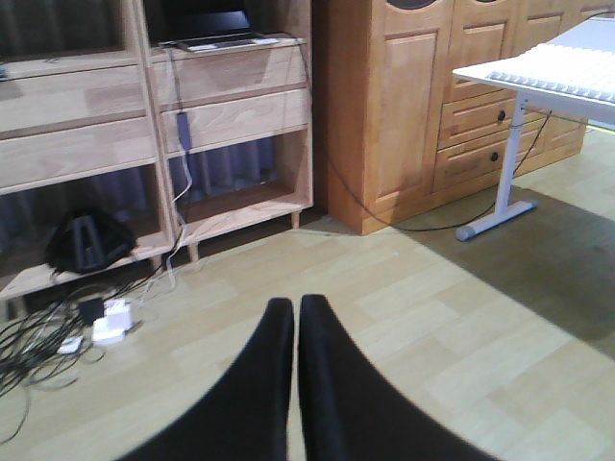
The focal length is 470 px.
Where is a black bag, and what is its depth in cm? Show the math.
Pixel: (87, 241)
Endpoints: (90, 206), (90, 273)
Size in the image = 273 − 206 = 67 px
True size ≈ 22.4 cm
Distance = focal length × true size / size in the image = 470 × 22.4 / 67 = 157.1 cm
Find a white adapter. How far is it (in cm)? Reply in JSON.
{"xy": [107, 327], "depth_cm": 148.8}
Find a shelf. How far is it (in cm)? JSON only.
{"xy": [226, 107], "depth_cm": 161.2}
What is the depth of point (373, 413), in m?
0.069
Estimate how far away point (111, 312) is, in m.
1.477
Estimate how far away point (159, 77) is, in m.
1.460
